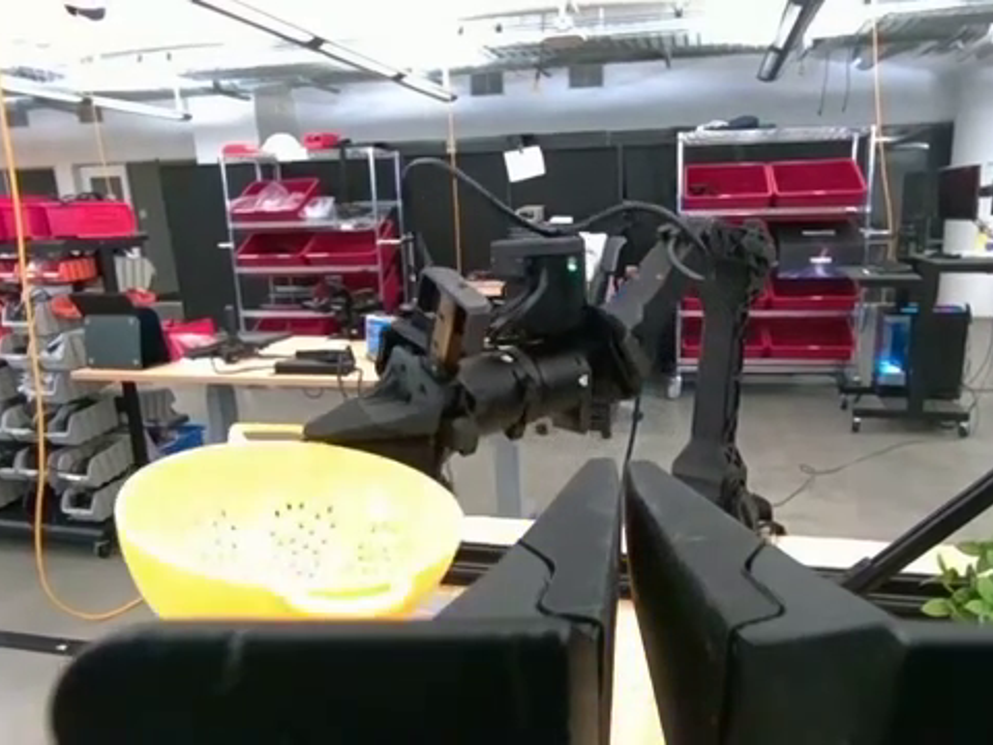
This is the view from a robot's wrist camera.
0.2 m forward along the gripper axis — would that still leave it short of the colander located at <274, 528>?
no
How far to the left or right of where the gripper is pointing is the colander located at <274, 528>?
From here, 0.145 m to the left.
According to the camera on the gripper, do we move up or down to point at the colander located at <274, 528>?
That's a move down.
